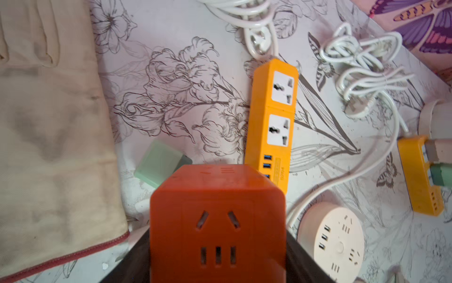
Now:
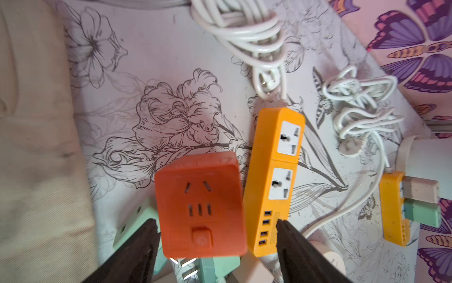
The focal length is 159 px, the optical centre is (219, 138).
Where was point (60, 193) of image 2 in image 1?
[90, 130]
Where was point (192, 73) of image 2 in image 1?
[191, 40]
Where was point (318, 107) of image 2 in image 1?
[318, 70]
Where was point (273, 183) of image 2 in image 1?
[271, 129]
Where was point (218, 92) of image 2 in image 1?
[215, 56]
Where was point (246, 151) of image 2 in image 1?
[245, 109]
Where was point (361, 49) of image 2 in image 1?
[361, 14]
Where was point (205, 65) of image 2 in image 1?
[203, 35]
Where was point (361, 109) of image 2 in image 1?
[364, 69]
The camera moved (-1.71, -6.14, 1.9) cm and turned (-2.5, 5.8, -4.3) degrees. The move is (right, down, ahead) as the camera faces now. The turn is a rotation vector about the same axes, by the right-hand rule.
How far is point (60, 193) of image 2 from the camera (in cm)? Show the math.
Same point in image 1: (90, 130)
Lens distortion: small
Corrected for the turn = (90, 130) rotated by (2.5, -5.8, 4.3) degrees = (61, 111)
Shift in y = 111 - 193 = -82 px
Pixels from centre = 111 - 138 = -27 px
Depth = (focal length · move down - pixels from centre · move ahead) / shift = (159 · (-6.14) - (-27) · 1.9) / (-82) = (-976.26 - (-51.3)) / (-82) = -924.96 / (-82) = 11.3 cm
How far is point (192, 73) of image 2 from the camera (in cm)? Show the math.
Same point in image 1: (191, 40)
Lens distortion: small, but non-square pixels can throw off triangulation
Depth by eye ≈ 17.3 cm
